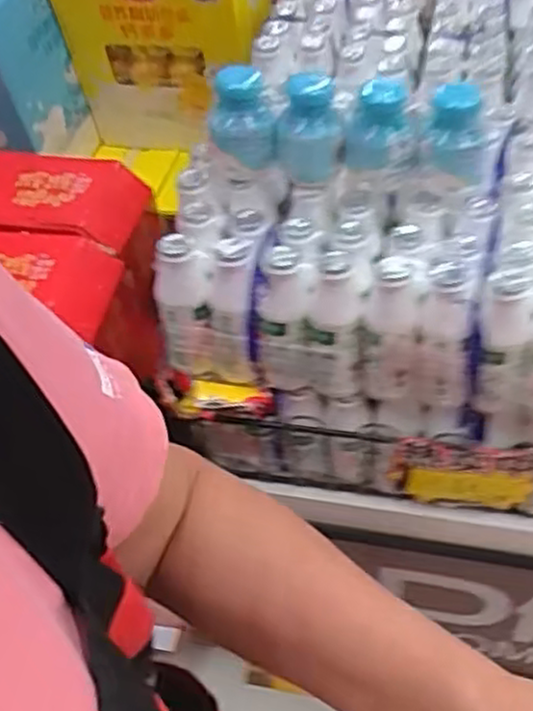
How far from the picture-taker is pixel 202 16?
3.363 ft

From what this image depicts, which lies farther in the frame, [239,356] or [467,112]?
[239,356]

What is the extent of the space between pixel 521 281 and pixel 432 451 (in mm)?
192

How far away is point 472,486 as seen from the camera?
0.71m

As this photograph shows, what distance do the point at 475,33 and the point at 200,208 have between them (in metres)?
0.43

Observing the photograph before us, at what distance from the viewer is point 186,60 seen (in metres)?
1.08

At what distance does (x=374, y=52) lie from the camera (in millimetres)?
881

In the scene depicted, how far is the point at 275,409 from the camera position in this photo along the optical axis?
2.423 feet

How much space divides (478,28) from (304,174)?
1.209 feet

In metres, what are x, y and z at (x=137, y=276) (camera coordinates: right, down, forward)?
(-0.163, -0.099, 0.977)

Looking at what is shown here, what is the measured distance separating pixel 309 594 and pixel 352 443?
0.43 meters

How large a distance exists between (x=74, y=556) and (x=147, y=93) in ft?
3.30

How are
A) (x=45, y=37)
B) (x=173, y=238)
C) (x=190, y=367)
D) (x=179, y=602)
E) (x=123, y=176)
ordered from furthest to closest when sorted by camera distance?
1. (x=45, y=37)
2. (x=123, y=176)
3. (x=190, y=367)
4. (x=173, y=238)
5. (x=179, y=602)

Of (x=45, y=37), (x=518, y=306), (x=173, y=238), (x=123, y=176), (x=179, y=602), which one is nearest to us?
(x=179, y=602)

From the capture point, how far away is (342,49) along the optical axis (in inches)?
35.35

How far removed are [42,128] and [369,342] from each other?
2.127 ft

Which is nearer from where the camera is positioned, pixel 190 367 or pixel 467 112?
pixel 467 112

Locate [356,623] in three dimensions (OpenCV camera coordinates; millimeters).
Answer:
(39, 117, 314)

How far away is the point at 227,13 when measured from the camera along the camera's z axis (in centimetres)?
102.3

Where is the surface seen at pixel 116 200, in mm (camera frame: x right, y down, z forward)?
(-189, -197, 987)

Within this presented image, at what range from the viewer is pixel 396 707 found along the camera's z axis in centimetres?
29.6

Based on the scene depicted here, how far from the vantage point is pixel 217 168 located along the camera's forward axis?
0.74 metres

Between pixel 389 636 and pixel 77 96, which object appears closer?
pixel 389 636
